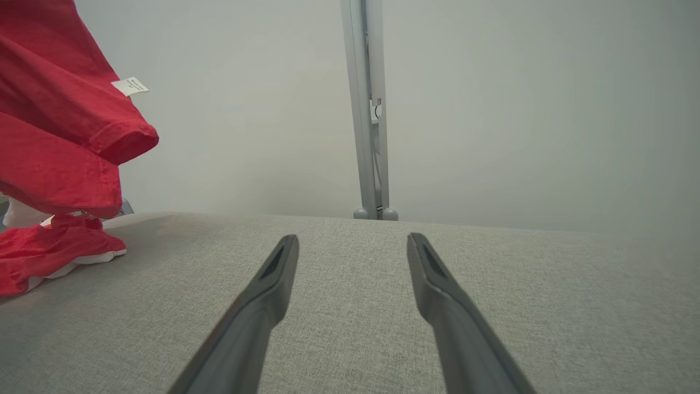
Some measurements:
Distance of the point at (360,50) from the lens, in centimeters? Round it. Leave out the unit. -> 55
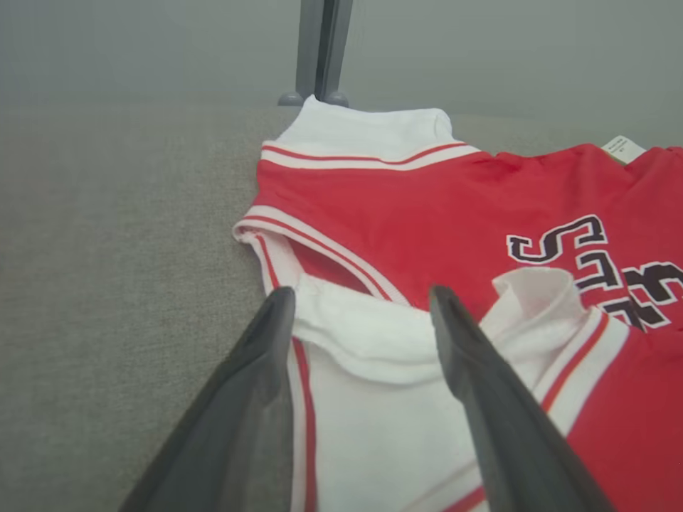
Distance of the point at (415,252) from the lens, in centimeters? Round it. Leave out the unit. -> 18
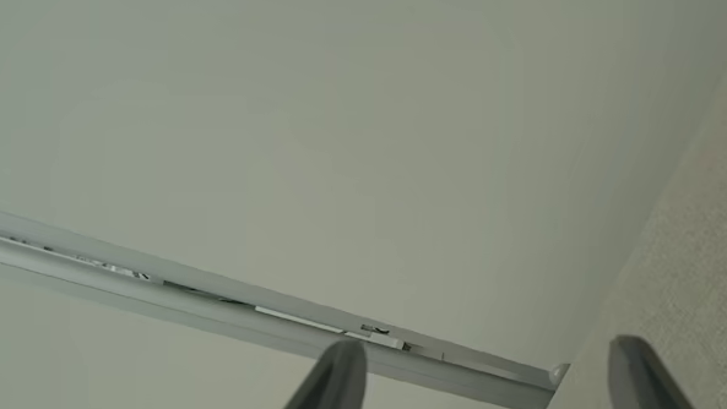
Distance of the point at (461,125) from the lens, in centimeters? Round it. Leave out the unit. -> 67
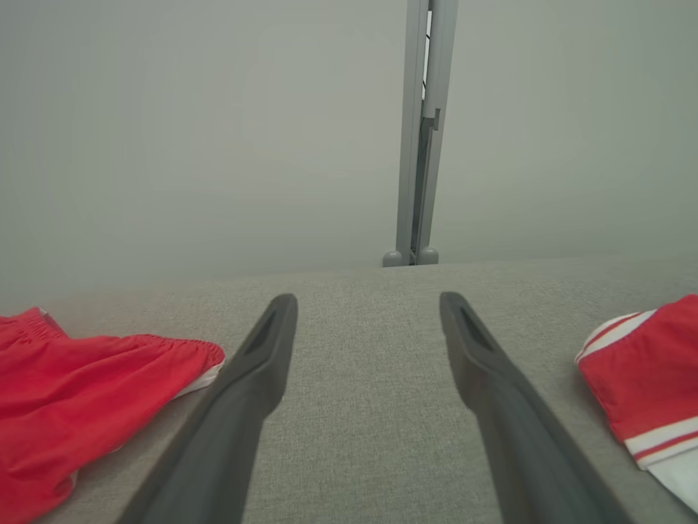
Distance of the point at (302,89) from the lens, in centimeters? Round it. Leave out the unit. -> 58
